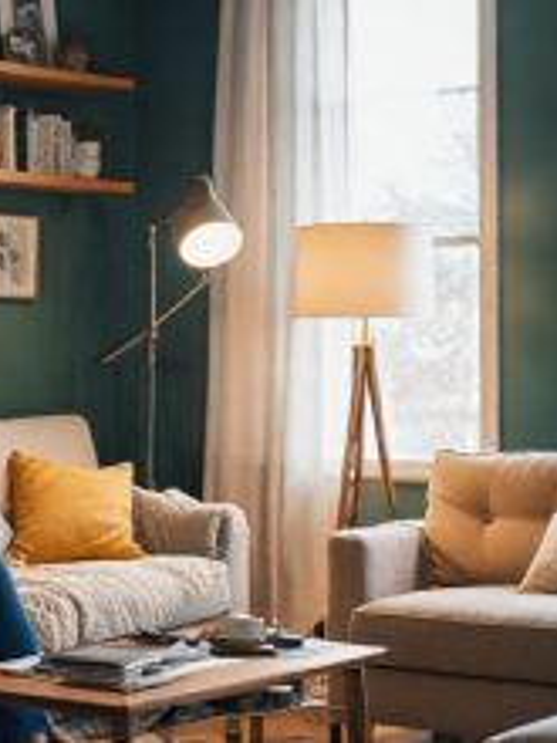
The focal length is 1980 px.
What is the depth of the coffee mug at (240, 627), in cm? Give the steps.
Edge pixels: (215, 628), (266, 627)
Real span: about 10.4 cm
Span in the image = sqrt((266 - 215)^2 + (628 - 627)^2) = 51 px
Depth = focal length * real span / span in the image = 1980 * 10.4 / 51 = 403.8 cm
